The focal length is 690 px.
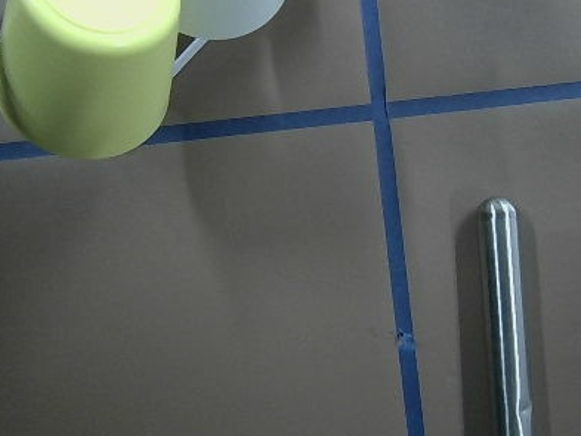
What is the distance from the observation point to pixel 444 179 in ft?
1.29

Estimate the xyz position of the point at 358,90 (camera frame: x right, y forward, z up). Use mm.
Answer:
(39, 394, 74)

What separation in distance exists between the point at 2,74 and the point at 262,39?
0.15 m

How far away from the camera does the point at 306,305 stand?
40.1 cm

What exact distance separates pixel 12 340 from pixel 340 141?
21.8 cm

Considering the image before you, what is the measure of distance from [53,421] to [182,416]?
0.238ft

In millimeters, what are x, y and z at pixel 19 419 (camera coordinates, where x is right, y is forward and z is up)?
(-152, 414, -114)

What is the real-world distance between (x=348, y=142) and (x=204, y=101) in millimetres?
86

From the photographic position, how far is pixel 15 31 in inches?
10.09

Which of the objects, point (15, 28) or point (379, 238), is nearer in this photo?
point (15, 28)

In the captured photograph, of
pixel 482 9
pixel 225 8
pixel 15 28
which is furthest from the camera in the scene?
pixel 482 9

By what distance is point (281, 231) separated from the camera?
1.313 ft

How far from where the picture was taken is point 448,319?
1.302ft

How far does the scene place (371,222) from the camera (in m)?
0.40

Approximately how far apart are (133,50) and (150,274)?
180 millimetres

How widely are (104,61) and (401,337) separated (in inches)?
9.19

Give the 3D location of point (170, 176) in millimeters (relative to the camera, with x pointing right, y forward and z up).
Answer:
(-68, 402, 24)

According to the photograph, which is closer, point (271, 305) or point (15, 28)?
point (15, 28)

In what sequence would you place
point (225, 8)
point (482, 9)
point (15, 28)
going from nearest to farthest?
point (15, 28), point (225, 8), point (482, 9)

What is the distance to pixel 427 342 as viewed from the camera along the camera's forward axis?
1.306 ft

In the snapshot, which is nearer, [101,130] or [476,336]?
[101,130]

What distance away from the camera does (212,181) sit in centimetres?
40.1

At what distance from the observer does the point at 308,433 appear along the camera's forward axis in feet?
1.33
